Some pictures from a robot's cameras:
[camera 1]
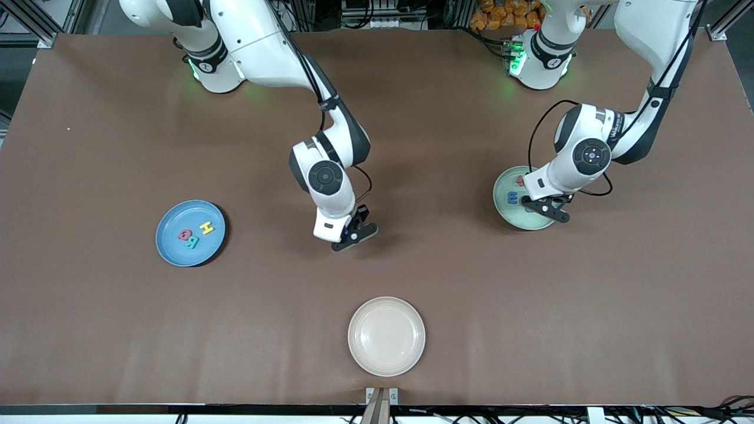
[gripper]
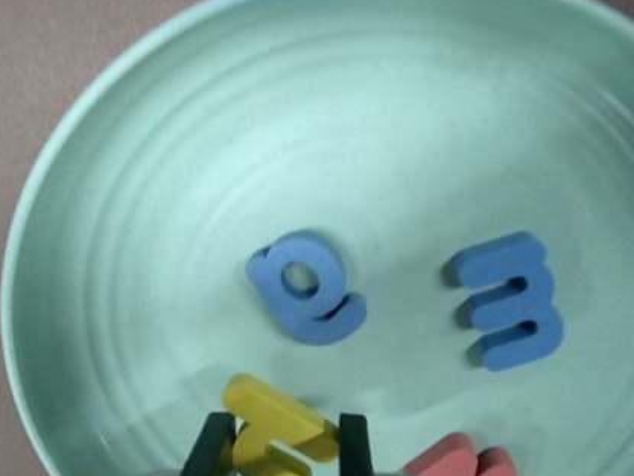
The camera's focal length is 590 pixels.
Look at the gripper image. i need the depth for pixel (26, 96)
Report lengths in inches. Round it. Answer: Looks like 6 inches.
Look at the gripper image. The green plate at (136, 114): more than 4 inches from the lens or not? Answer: Yes.
